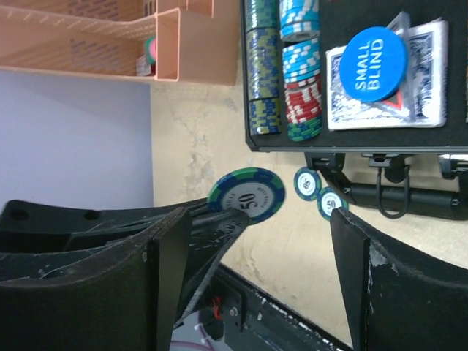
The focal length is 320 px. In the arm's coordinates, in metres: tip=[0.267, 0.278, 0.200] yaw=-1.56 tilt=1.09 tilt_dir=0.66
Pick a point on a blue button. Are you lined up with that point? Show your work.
Blue button: pixel (375, 58)
Where the gripper would land, going straight down: (426, 182)
Offset right in the image ≈ -0.006 m
Offset up in the image ≈ 0.090 m
Image right, in the arm's axes = (cos(yaw), sin(yaw)) = (cos(-1.56), sin(-1.56)) = (0.011, -1.000)
Image up, in the arm's axes = (-sin(yaw), cos(yaw)) = (1.000, 0.011)
Move = offset right × image right + offset up × image up = -0.006 × (0.011, -1.000) + 0.090 × (1.000, 0.011) = (0.090, 0.007) m
Goal = tip + move = (0.267, 0.278) + (0.090, 0.007) = (0.357, 0.285) m
Length of the move = √(0.090² + 0.007²) = 0.090 m
Lined up (within 0.02 m)? 0.090 ≥ 0.02, so no
